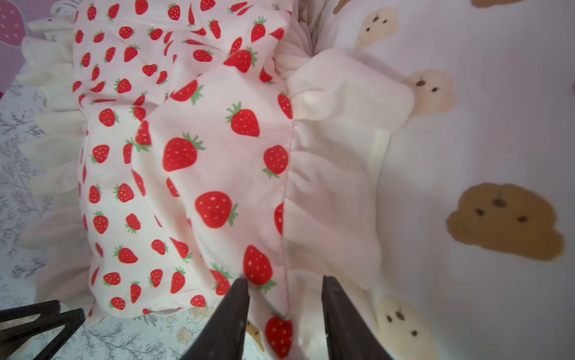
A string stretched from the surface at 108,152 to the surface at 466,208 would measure 277 millimeters.
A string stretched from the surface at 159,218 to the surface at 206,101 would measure 75 millimeters.
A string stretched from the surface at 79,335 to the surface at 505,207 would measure 450 millimeters.
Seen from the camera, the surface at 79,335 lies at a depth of 265 millimeters.
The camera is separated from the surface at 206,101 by 111 millimeters.
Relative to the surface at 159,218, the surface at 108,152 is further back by 61 millimeters.
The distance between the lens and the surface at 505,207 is 98 millimeters.
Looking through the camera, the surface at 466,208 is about 107 millimeters away.
